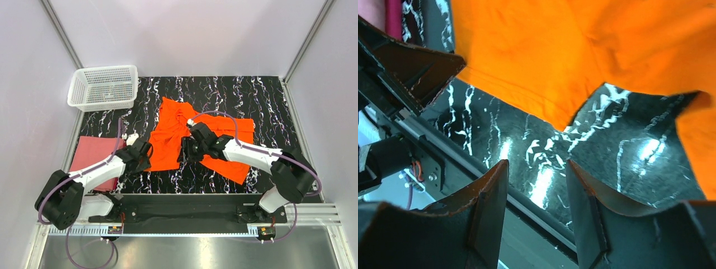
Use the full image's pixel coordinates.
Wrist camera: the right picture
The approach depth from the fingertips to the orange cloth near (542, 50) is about 4.0 in.
